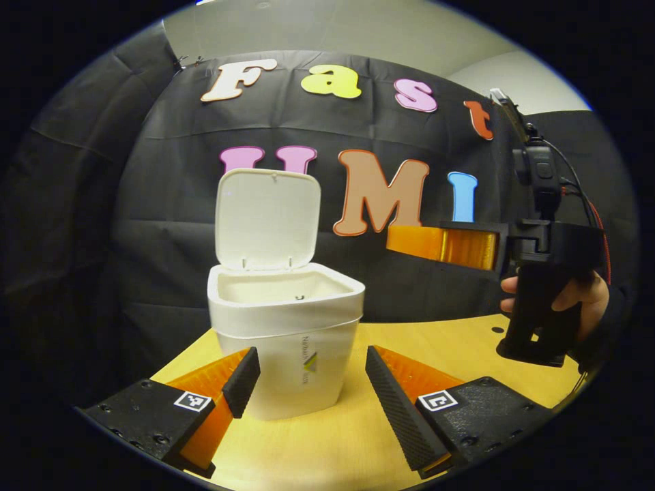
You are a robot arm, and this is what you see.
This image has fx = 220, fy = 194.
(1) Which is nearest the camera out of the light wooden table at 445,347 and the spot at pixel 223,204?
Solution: spot at pixel 223,204
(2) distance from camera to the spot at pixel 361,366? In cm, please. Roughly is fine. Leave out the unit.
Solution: 42
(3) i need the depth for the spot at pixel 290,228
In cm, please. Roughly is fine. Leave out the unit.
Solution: 39
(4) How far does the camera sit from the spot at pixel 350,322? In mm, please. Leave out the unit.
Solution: 245
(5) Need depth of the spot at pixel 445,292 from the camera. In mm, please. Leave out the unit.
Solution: 725
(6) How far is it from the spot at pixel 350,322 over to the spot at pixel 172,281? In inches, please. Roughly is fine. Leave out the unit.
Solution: 26
